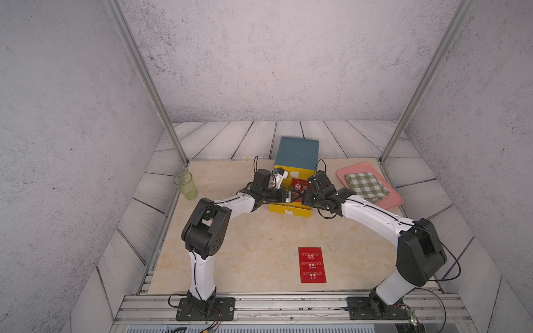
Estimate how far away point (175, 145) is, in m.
1.157
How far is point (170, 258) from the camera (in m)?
0.869
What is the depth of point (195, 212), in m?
0.551
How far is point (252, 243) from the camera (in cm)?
90.9
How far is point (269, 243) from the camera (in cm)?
91.4
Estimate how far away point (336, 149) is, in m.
1.227
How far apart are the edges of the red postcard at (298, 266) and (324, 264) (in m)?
0.103
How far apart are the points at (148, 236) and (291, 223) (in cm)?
63.6
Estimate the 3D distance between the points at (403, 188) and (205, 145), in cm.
111.0
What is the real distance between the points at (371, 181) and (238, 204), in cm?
78.7
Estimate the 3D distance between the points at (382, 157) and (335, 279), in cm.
78.3
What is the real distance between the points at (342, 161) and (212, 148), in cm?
76.6
